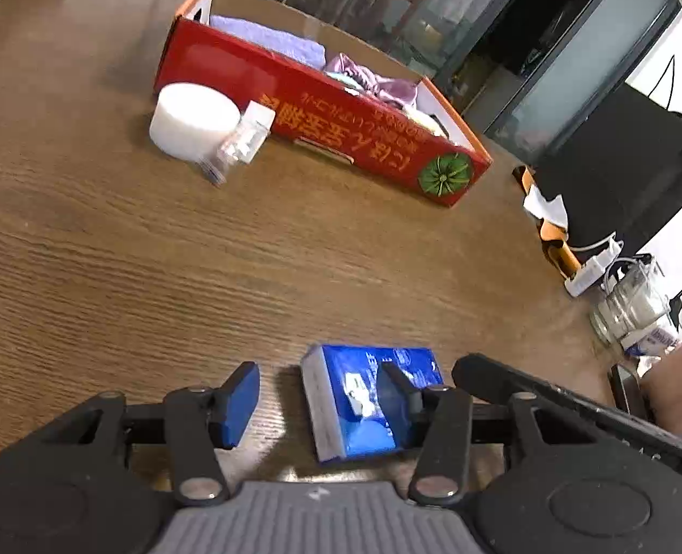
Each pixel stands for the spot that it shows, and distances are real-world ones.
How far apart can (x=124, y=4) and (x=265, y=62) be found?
0.30 metres

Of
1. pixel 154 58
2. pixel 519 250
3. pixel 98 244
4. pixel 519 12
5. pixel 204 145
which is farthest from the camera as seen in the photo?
pixel 519 12

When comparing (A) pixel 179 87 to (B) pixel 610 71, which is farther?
(B) pixel 610 71

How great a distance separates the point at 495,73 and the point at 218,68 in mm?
3475

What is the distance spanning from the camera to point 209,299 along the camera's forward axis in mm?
193

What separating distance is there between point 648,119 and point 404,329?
0.67 m

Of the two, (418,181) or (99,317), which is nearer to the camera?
(99,317)

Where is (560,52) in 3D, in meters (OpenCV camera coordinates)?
(1.382, -1.379, 1.953)

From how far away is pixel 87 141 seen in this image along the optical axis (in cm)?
21.0

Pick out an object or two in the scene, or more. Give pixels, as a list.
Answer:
- pack (365, 398)

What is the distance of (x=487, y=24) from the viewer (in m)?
1.80

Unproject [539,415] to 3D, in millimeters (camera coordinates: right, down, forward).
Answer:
(49, 34, 86)

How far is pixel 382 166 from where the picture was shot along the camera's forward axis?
1.212ft

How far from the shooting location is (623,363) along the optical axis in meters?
0.47

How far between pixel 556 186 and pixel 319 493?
0.81 m

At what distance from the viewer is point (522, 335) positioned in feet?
1.12

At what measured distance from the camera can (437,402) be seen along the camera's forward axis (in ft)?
0.32

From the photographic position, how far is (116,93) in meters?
0.25
